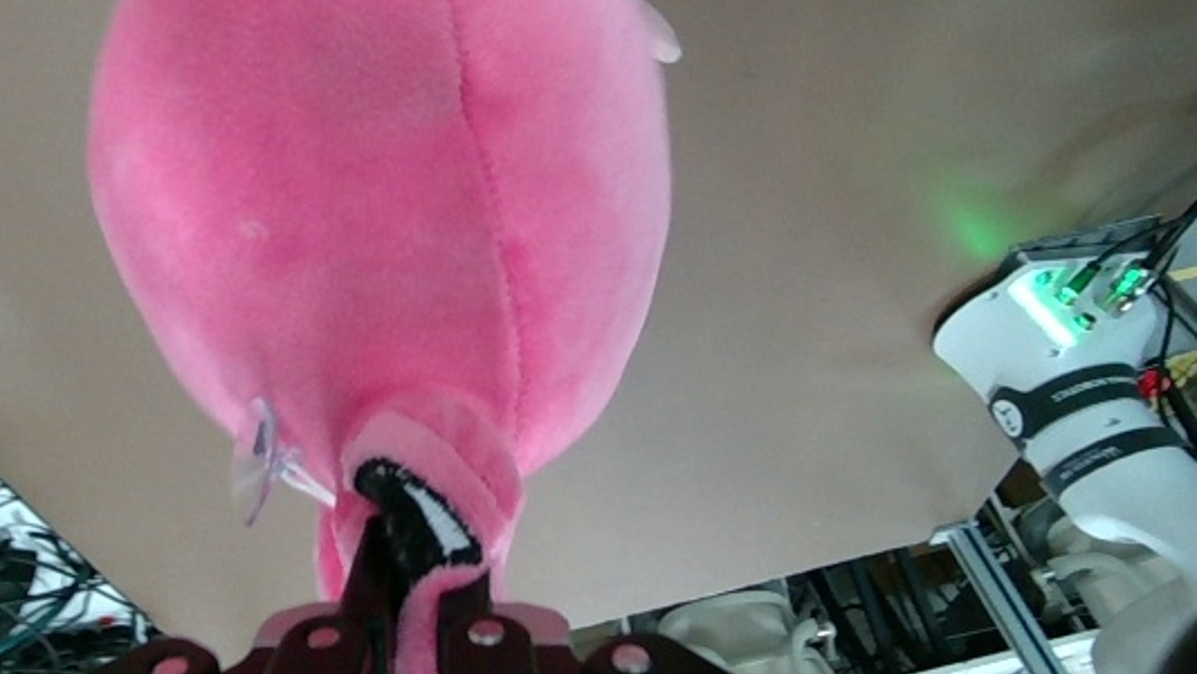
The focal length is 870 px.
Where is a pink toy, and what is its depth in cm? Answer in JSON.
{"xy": [380, 135], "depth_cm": 15.1}
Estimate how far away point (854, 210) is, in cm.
76.3
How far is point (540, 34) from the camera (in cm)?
15.6
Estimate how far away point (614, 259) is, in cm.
16.6
